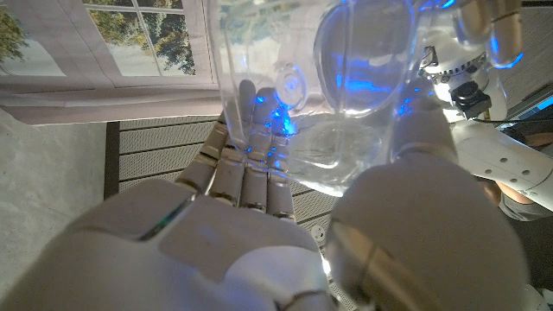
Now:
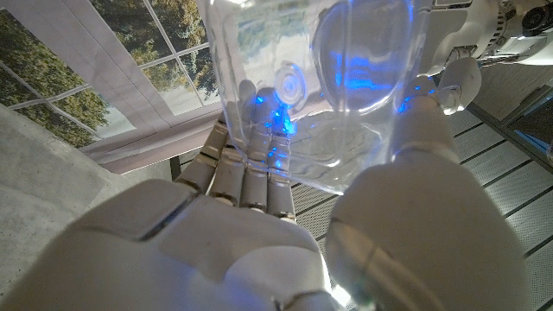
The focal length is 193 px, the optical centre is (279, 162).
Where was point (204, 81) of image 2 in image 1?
[167, 49]
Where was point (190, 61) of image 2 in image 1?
[154, 22]
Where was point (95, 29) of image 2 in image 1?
out of view
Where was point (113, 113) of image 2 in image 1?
[34, 49]
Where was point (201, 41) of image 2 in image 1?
[172, 6]
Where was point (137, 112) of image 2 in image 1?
[71, 58]
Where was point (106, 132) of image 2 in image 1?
[19, 69]
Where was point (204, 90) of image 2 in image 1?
[165, 58]
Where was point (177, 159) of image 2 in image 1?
[117, 124]
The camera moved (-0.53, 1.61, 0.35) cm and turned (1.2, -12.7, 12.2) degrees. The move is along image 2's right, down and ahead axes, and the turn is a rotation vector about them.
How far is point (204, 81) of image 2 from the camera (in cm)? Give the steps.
In image 1: (167, 49)
Lens distortion: small, but non-square pixels can throw off triangulation
Depth by eye ≈ 70.0 cm
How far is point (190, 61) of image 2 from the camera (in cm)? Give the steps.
In image 1: (154, 22)
Lens distortion: small, but non-square pixels can throw off triangulation
Depth by eye ≈ 63.7 cm
